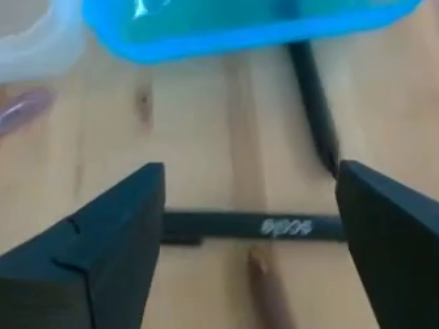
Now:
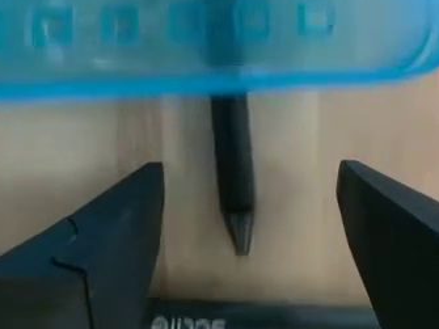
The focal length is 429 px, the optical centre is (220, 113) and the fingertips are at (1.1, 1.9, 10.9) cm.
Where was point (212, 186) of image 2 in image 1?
[305, 127]
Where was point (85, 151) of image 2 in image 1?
[210, 117]
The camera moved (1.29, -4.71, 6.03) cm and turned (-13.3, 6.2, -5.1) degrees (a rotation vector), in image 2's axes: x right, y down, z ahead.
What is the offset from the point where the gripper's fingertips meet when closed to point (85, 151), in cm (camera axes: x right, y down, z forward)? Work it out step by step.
Same point in image 1: (210, 117)
Lens distortion: small
Corrected for the turn = (210, 117) rotated by (13.3, -6.2, 5.1) degrees = (166, 12)
Parallax in y = 12 - 151 = -139 px
Pixels from centre = 12 - 113 = -101 px
Depth = (focal length × move down - pixels from centre × move ahead) / parallax = (429 × (-4.71) - (-101) × 6.03) / (-139) = (-2020.59 - (-609.03)) / (-139) = -1411.56 / (-139) = 10.2 cm
Right of the camera = (x - centre x) × depth / focal length = (85 - 220) × 10.2 / 429 = -3.2 cm
Down from the camera = (y - centre y) × depth / focal length = (151 - 113) × 10.2 / 429 = 0.9 cm
From the fingertips = (right, down, depth) - fingertips = (-3.2, 0.9, 10.2) - (1.1, 1.9, 10.9) = (-4.3, -1.0, -0.7) cm
Between the fingers? maybe
